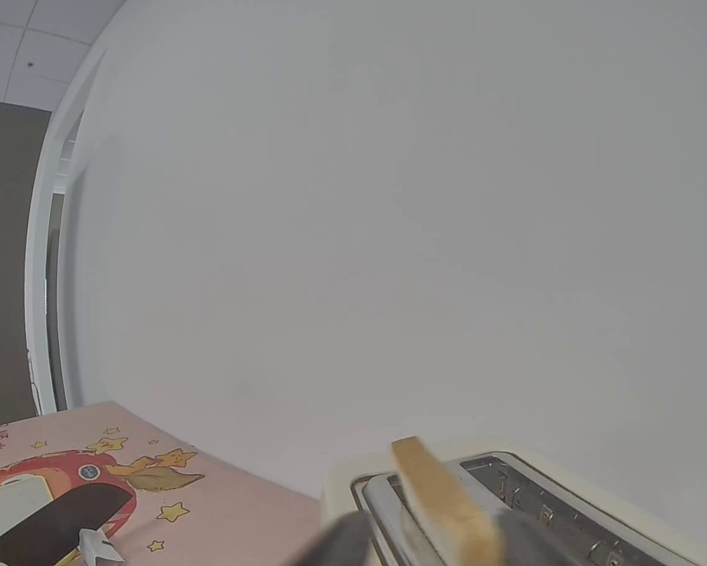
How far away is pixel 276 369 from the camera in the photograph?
1.304ft

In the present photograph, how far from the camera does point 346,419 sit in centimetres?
33.4

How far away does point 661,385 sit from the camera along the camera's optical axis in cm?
16.7

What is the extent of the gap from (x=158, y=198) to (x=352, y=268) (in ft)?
1.68

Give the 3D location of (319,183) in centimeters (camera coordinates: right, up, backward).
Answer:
(-4.2, 11.5, -38.4)

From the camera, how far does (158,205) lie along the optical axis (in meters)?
0.62

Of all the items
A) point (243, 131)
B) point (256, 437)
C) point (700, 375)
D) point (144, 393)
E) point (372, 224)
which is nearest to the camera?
point (700, 375)

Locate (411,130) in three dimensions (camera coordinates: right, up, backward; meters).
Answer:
(0.053, 0.160, -0.324)

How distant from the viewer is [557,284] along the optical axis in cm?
22.9

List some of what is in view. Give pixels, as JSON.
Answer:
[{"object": "bread", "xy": [452, 521]}]

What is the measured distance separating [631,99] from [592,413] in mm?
285

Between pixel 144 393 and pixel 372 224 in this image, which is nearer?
pixel 372 224

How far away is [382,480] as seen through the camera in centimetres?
13.8

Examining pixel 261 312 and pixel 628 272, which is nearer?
pixel 628 272

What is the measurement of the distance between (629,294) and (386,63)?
0.36m

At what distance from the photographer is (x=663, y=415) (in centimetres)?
16.1

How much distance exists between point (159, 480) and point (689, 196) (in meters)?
0.71

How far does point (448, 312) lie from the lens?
0.28 meters
